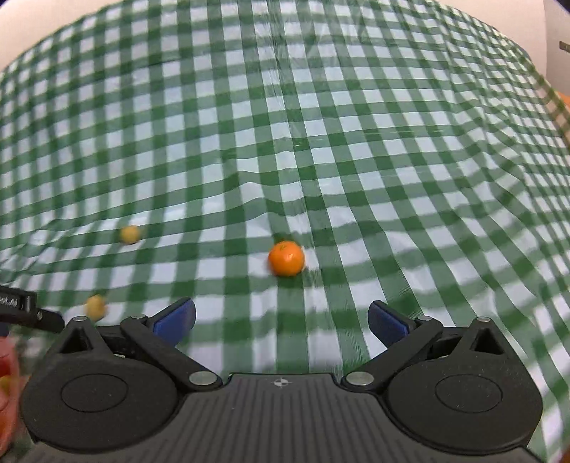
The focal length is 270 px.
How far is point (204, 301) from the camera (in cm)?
26.0
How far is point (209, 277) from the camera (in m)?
0.29
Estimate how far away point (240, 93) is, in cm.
42.1
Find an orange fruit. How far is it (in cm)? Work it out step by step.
Position in the image: (285, 258)
Opposite edges: (268, 258), (304, 258)
Size in pixels = 304 - 268 = 36 px
Actual size ≈ 3.8 cm
Depth = focal length * actual size / size in pixels = 270 * 3.8 / 36 = 28.5 cm
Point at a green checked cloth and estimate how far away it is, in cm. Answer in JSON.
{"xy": [396, 139], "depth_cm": 39.2}
